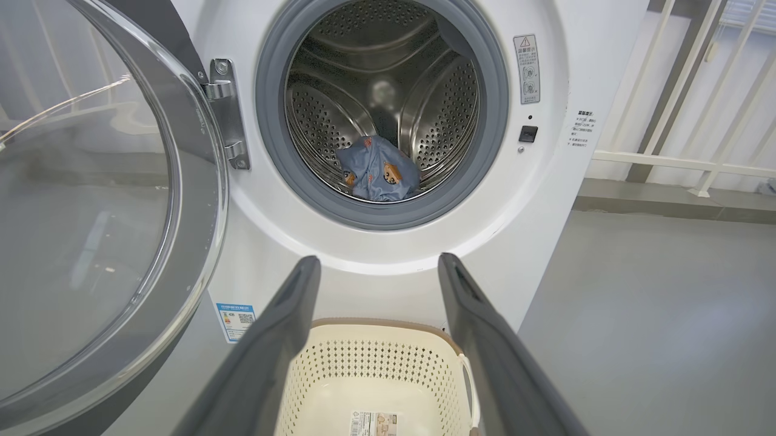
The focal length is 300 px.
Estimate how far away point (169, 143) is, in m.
0.268
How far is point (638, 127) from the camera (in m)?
1.250
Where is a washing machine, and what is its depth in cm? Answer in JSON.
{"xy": [544, 199], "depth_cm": 42.5}
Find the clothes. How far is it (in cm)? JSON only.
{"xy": [379, 175], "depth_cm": 57.2}
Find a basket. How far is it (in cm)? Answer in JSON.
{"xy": [375, 363], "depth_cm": 53.9}
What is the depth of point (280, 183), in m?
0.420
